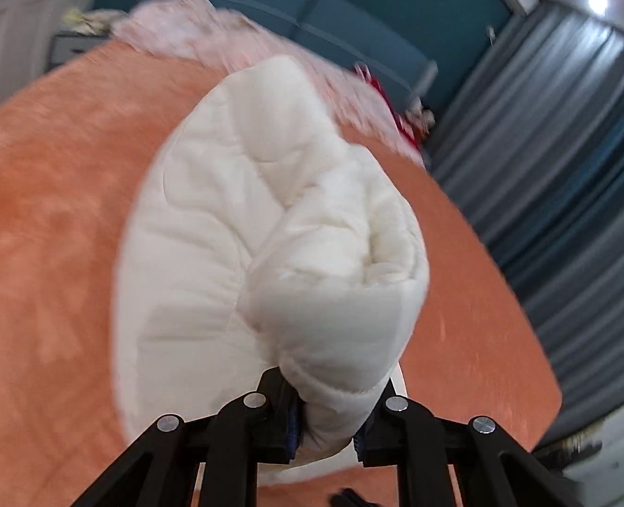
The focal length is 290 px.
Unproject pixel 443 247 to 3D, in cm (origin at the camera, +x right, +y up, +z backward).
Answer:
(40.1, 2.2, -81.1)

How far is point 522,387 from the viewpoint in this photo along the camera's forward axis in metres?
0.537

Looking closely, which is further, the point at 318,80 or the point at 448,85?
the point at 448,85

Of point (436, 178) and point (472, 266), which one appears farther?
point (436, 178)

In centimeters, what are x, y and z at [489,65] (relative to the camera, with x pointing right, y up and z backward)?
(138.0, 154.8, -159.6)

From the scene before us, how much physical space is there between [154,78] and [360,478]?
105.9 cm

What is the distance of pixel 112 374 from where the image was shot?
0.201 m

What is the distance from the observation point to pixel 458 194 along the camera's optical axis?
174.4 cm

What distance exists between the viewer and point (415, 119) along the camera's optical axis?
76.44 inches

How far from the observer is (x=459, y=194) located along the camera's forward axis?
1737 millimetres

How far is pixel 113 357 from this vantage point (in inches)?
8.35

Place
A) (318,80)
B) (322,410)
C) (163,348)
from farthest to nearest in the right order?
(318,80) → (163,348) → (322,410)

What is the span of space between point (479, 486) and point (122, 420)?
26.3 centimetres

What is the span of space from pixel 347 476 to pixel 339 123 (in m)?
1.249

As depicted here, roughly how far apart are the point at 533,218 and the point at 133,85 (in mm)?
1867

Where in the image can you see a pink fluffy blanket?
[215, 34]

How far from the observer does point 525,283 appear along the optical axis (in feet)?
4.034

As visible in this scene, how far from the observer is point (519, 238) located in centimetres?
130.7
